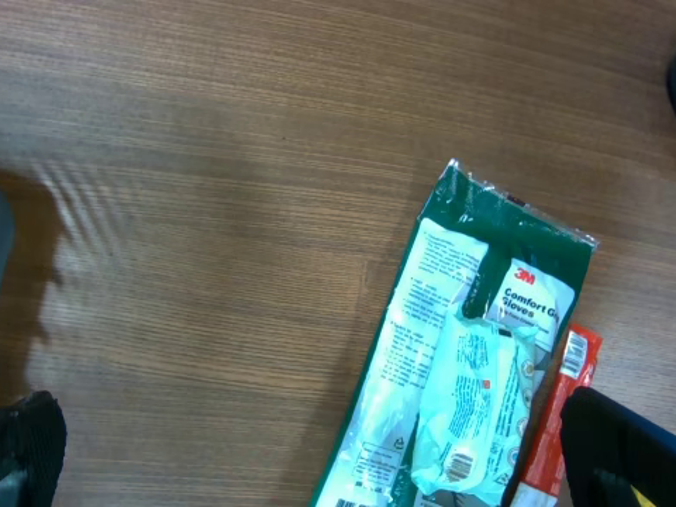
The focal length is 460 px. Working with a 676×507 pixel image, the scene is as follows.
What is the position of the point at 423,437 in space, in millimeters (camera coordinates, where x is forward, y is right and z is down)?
(292, 54, 117)

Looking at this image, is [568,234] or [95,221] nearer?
[95,221]

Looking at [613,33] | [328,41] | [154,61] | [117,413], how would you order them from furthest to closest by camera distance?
[613,33]
[328,41]
[154,61]
[117,413]

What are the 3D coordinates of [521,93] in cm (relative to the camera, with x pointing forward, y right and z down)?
(36.3, 14.4, -12.6)

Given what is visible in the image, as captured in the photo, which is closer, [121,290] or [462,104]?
[121,290]

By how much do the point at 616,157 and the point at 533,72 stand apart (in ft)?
0.315

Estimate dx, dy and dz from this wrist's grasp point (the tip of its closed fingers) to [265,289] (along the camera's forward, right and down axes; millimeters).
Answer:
(219, -46, -9)

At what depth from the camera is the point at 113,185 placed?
30.2cm

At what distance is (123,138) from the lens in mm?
305

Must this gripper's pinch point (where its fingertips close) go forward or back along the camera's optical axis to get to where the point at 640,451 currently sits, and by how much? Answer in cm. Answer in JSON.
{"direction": "back", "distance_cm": 2.4}

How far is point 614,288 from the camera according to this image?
0.363 m

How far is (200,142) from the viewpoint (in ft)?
1.032

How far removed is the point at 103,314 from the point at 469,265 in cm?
25.0

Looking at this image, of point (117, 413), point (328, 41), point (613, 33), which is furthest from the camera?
point (613, 33)

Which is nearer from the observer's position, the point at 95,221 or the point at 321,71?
the point at 95,221

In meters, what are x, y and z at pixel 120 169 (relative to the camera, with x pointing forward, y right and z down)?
(0.303, -0.147, -0.057)

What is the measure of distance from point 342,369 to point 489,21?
29.2 cm

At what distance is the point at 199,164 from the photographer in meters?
0.313

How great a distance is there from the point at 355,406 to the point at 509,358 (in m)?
0.105

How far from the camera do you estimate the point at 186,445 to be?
296mm

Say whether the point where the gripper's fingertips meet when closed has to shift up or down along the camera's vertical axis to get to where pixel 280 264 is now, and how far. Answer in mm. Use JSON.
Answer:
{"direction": "up", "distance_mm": 27}

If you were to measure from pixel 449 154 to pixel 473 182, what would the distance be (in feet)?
0.097

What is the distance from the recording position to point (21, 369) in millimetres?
282

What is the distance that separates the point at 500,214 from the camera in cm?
33.3

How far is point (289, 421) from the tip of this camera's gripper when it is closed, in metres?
0.231

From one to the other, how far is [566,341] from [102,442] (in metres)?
0.331

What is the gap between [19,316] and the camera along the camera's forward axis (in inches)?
11.18
